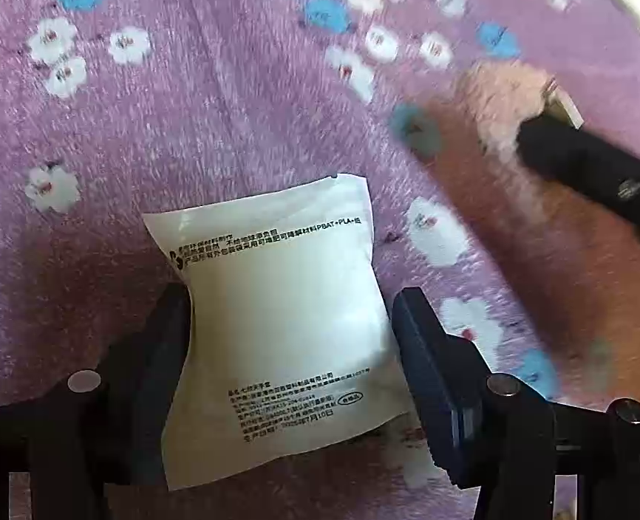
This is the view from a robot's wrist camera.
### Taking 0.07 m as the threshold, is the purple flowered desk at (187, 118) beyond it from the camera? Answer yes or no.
Yes.

